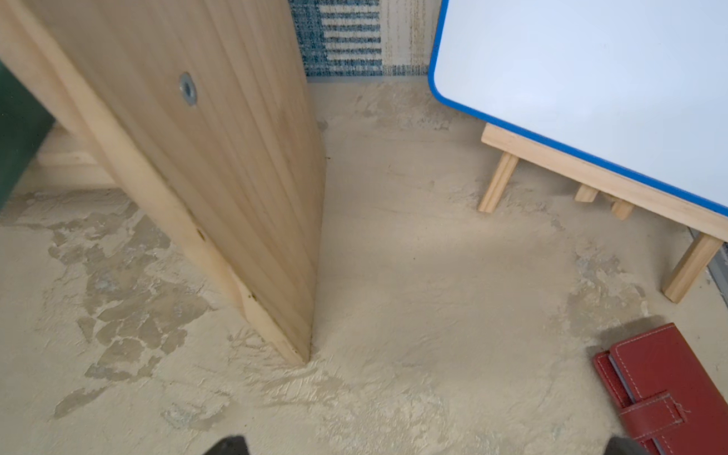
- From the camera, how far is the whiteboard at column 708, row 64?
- The depth is 21.3 cm.
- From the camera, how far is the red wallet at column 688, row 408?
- The depth is 23.0 cm.
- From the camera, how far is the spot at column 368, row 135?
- The depth is 42.5 cm.
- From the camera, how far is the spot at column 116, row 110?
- The depth is 11.0 cm.
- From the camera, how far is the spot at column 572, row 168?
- The depth is 27.2 cm.
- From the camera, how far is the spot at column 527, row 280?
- The depth is 31.7 cm.
